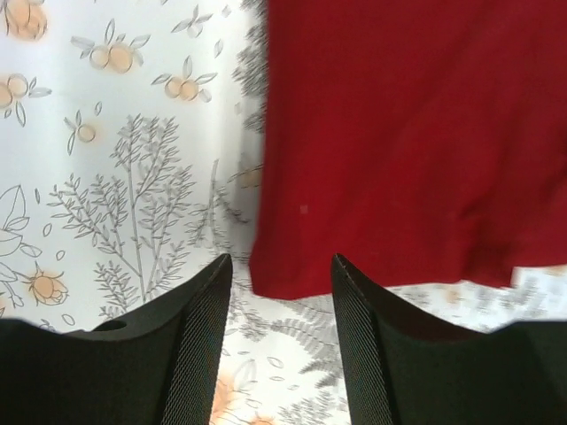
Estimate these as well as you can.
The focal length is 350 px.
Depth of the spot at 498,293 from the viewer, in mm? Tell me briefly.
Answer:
The distance from the camera to the spot at 498,293 is 274 millimeters.
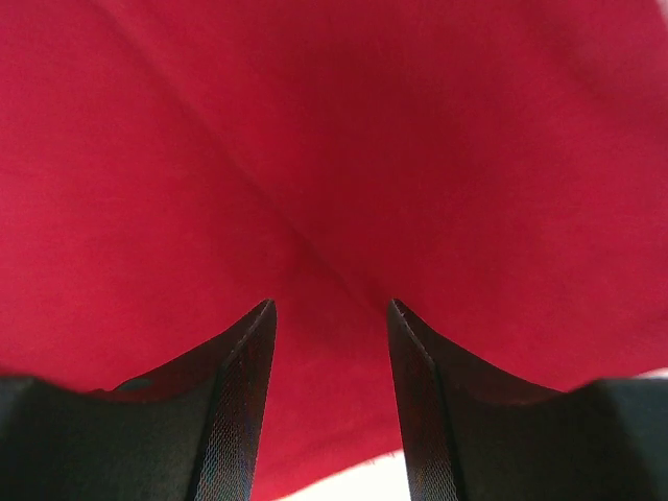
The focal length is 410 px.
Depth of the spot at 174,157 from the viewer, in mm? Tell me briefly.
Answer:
The distance from the camera to the spot at 174,157 is 137 millimeters.
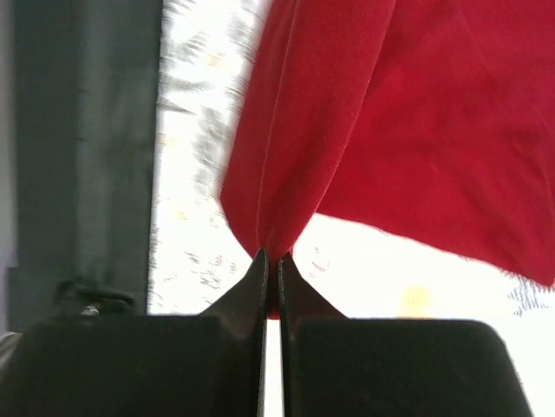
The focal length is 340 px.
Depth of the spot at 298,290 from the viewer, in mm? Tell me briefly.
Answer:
The distance from the camera to the spot at 298,290 is 96 millimeters.
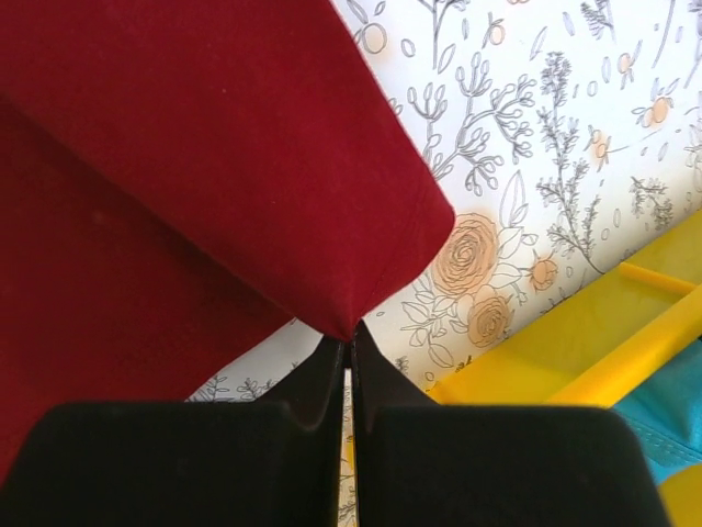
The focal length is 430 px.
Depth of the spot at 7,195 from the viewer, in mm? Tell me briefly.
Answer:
The distance from the camera to the spot at 7,195 is 109 millimeters.
